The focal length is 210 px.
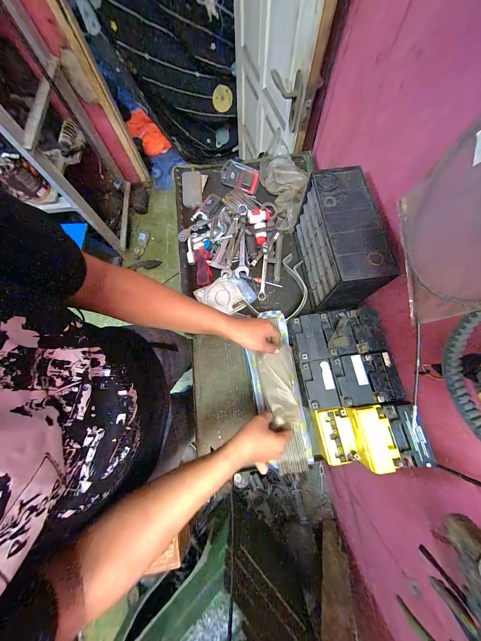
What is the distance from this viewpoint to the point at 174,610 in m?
0.671

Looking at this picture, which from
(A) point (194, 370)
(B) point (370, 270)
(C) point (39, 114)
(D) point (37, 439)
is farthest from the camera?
(C) point (39, 114)

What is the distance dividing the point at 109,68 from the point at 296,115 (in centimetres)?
139.1

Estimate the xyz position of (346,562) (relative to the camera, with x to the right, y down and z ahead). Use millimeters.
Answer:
(447, 1023, 880)

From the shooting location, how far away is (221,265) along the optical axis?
647 mm

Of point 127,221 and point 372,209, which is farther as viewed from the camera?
point 127,221

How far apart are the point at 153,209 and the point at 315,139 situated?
4.339 feet

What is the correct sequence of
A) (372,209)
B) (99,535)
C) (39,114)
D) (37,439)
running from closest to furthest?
(37,439), (99,535), (372,209), (39,114)

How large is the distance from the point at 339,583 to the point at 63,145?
2.432 meters

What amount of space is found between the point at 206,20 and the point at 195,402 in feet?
6.194

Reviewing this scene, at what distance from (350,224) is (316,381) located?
36.5cm

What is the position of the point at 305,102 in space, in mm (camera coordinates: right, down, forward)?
(203, -687, 655)

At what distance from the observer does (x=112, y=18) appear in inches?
39.28

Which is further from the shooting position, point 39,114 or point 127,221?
point 127,221

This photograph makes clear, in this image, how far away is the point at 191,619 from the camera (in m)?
0.611

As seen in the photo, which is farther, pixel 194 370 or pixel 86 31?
pixel 86 31

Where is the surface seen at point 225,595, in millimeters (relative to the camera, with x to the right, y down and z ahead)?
(-45, 803, 606)

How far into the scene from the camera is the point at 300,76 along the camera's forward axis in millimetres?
590

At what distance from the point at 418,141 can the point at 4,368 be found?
980 millimetres

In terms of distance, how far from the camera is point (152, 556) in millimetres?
273

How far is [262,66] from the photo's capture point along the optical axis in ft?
2.462

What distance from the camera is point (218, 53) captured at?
110.8cm

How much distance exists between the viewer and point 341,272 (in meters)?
0.418
